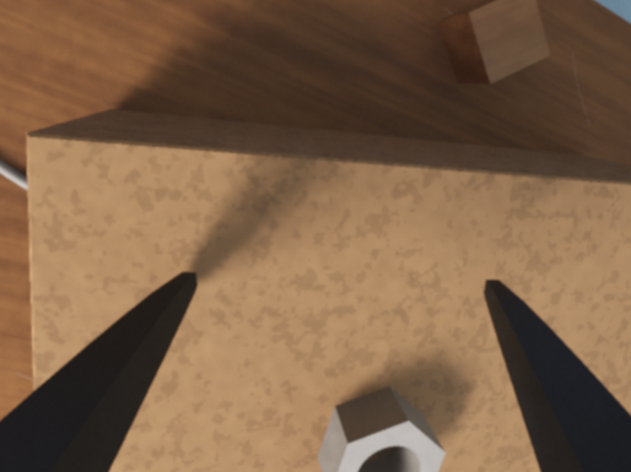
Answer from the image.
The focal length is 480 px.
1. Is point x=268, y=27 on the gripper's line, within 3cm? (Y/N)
N
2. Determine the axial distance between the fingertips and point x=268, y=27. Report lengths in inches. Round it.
approx. 4in
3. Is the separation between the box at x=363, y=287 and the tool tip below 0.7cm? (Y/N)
N
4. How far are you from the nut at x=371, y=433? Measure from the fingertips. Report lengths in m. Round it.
approx. 0.05m
